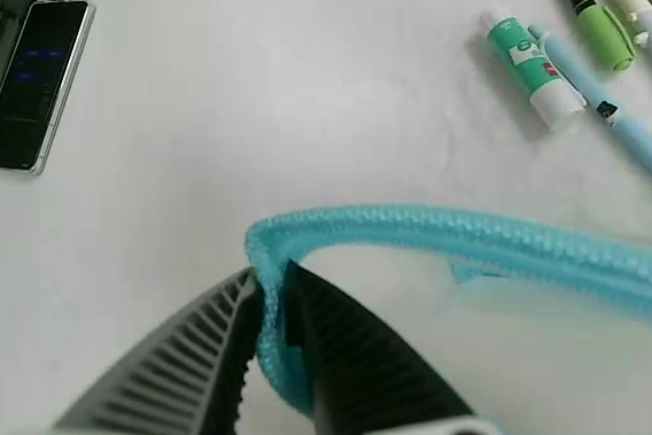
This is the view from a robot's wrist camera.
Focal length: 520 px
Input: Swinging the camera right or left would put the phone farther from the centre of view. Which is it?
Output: right
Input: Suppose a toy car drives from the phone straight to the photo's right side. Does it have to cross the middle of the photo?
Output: yes
